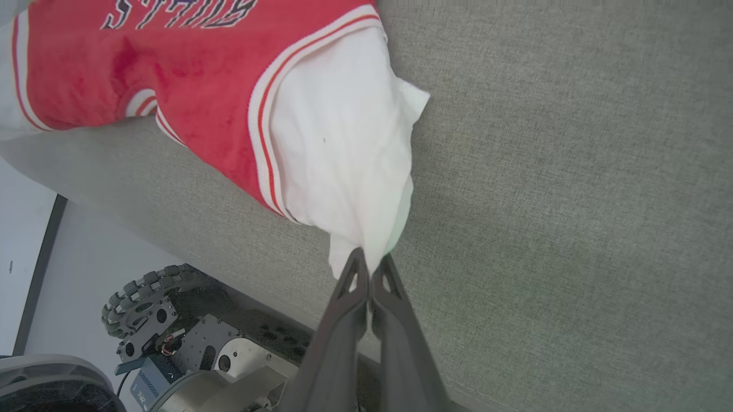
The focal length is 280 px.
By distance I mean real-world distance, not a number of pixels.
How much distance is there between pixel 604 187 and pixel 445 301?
0.107 meters

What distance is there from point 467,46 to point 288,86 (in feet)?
0.369

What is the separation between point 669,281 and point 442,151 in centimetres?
13.7

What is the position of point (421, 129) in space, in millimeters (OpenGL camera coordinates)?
(34, 63, -178)

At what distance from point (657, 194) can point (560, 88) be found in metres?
0.076

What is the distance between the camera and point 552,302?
0.501 feet

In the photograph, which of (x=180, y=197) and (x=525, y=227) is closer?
(x=525, y=227)

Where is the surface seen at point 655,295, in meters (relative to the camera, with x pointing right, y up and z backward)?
(0.149, -0.035, -0.138)

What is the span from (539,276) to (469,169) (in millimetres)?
72

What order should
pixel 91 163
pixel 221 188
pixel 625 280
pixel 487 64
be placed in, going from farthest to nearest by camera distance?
pixel 91 163, pixel 221 188, pixel 487 64, pixel 625 280

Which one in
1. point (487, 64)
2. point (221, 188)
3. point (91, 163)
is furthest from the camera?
point (91, 163)

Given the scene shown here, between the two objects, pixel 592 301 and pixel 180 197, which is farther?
pixel 180 197

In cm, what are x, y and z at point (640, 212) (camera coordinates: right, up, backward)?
(14.4, 0.8, -14.3)

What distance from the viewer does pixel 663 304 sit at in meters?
0.137

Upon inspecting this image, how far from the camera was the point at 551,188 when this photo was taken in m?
0.156

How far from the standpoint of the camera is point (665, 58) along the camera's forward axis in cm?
14.4

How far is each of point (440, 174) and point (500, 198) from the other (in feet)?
0.123

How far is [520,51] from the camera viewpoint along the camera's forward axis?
0.538 ft

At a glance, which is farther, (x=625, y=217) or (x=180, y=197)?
(x=180, y=197)

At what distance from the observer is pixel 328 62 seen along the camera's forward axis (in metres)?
0.160

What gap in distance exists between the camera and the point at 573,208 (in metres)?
0.152

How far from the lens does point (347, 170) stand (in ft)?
0.467

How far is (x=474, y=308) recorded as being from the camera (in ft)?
0.542
